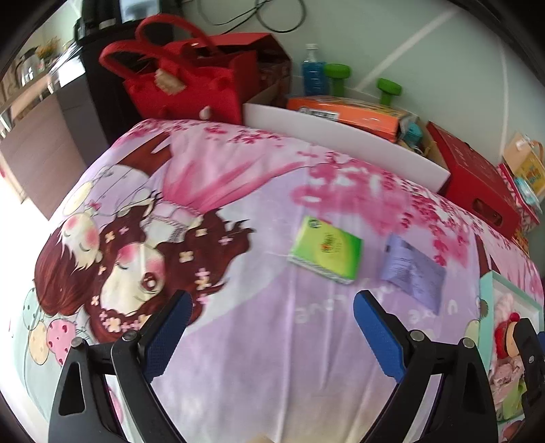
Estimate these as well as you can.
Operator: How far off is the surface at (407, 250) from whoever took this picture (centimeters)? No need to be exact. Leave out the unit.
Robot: 19
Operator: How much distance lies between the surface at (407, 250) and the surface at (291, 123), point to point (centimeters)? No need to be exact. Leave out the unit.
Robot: 28
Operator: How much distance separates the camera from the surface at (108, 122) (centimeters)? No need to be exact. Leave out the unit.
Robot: 35
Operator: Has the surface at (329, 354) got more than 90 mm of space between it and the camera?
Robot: yes
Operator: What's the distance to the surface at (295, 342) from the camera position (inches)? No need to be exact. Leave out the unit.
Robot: 6
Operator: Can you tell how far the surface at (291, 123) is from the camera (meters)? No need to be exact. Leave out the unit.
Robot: 0.33
